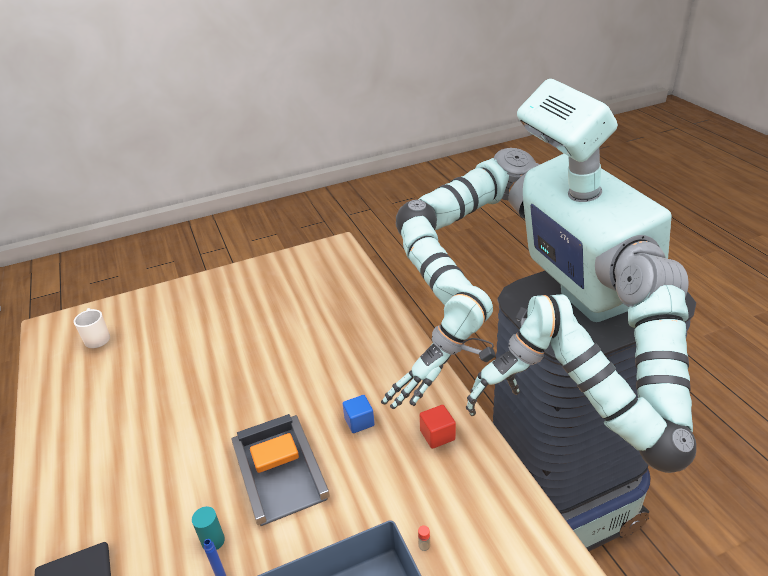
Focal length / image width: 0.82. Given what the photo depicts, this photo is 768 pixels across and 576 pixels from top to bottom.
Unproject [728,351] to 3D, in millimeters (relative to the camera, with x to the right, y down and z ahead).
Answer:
(1404, 259, 2586)

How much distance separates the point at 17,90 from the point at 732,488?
345.4 cm

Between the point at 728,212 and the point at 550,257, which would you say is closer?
the point at 550,257

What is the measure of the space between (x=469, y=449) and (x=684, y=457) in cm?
44.7

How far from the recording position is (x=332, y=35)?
3502 mm

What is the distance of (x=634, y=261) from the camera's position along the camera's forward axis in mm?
1182

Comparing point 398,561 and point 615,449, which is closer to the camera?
point 398,561

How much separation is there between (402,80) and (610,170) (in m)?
1.38

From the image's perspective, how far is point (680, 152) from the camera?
3999mm

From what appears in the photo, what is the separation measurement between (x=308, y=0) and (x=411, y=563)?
3.06 metres

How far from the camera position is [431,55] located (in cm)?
380.4

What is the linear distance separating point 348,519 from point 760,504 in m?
1.53

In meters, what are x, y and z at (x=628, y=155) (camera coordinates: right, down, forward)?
(1.543, -0.836, 4.006)

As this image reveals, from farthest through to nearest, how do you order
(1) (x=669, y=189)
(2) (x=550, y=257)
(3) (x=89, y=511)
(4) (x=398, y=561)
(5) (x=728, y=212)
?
(1) (x=669, y=189) → (5) (x=728, y=212) → (2) (x=550, y=257) → (3) (x=89, y=511) → (4) (x=398, y=561)

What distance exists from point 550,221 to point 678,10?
12.607ft

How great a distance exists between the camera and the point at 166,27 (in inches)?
124.10

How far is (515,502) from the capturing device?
4.074 feet

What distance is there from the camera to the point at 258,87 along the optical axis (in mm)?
3496

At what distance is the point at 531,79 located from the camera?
4182 mm

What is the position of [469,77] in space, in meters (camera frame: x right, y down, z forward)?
(0.537, -1.323, 3.989)

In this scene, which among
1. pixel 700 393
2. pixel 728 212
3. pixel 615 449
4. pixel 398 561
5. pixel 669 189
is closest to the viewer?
pixel 398 561

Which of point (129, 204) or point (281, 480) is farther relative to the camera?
point (129, 204)

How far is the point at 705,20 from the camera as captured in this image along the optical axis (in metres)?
4.31
